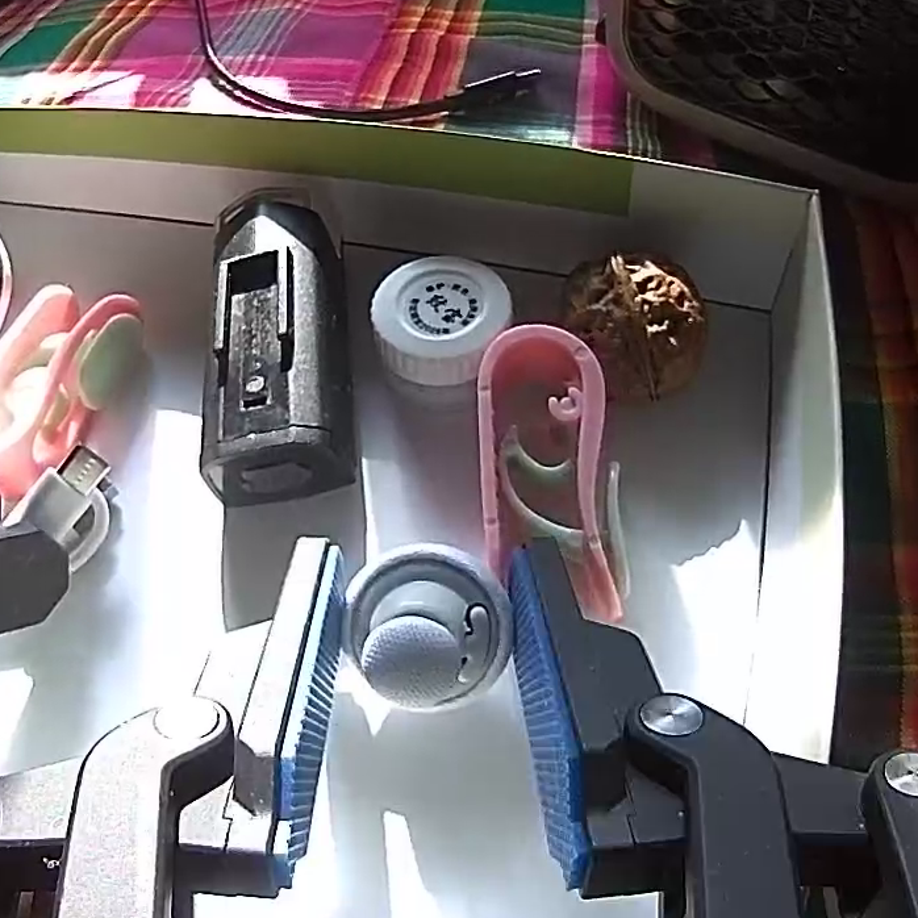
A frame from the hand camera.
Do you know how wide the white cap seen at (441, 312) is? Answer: Around 0.025 metres
